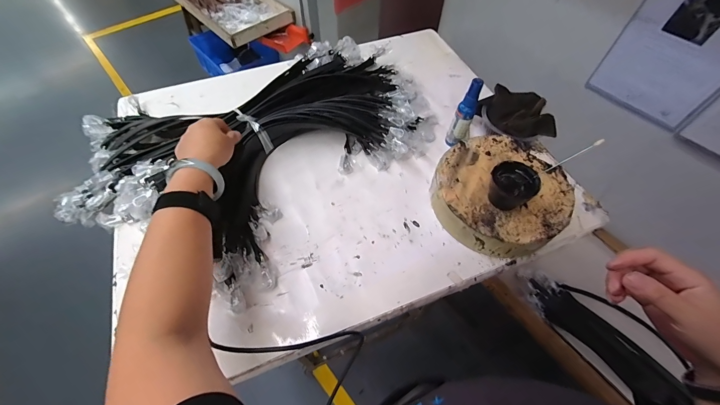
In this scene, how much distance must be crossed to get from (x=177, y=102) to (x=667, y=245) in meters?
1.212

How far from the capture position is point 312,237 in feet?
1.592

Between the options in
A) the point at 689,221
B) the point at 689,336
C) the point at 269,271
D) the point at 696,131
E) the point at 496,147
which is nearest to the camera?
the point at 689,336

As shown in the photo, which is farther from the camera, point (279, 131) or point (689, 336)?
point (279, 131)

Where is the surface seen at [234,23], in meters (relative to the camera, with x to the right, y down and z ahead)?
(-0.683, -0.969, 1.685)

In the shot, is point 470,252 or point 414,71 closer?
point 470,252

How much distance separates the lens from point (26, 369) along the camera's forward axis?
1335 mm

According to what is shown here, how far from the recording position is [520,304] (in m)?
0.830

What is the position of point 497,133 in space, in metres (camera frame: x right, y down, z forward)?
(0.232, -0.117, 0.524)

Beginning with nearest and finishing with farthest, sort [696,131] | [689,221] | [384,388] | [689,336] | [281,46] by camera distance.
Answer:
[689,336]
[696,131]
[689,221]
[384,388]
[281,46]

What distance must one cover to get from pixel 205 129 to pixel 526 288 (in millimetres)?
901

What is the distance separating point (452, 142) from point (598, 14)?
20.14 inches

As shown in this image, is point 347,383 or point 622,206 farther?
point 347,383

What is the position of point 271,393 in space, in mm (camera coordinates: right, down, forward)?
(-311, 668, 1087)

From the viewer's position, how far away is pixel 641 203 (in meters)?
0.791

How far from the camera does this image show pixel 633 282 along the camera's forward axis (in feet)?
0.926

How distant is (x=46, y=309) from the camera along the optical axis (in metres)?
1.559

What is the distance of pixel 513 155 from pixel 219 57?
7.737 ft

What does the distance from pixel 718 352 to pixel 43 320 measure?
2270 millimetres

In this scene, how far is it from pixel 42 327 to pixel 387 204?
1926 mm

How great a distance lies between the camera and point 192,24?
222.5cm

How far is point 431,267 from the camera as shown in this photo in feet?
1.514

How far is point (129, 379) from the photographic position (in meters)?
0.227
